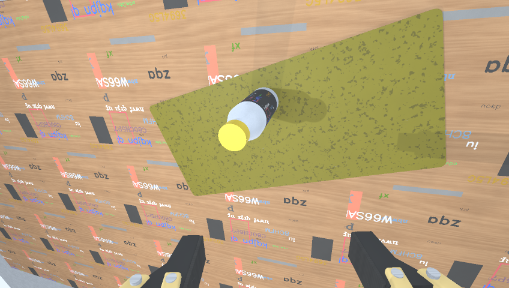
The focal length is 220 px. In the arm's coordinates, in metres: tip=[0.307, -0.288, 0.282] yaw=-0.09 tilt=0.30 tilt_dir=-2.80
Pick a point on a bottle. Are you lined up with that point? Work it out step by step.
Bottle: pixel (248, 119)
Spot straight below the gripper: (304, 113)
Gap right in the picture: about -0.053 m
Gap up in the picture: about 0.028 m (as if seen from straight overhead; perspective puts the point's pixel below the landing spot)
Picture right, in the arm's axes = (cos(yaw), sin(yaw)) = (cos(-0.09), sin(-0.09)) = (0.996, -0.090)
Picture up, in the arm's axes = (-sin(yaw), cos(yaw)) = (0.090, 0.996)
Move = gap right * picture right + gap up * picture up = -0.053 * (0.996, -0.090) + 0.028 * (0.090, 0.996) = (-0.050, 0.033) m
Goal = tip + move = (0.307, -0.288) + (-0.050, 0.033) = (0.257, -0.255) m
Distance to move = sqrt((-0.050)^2 + 0.033^2) = 0.060 m
Lined up (within 0.02 m)? 0.060 >= 0.02, so no
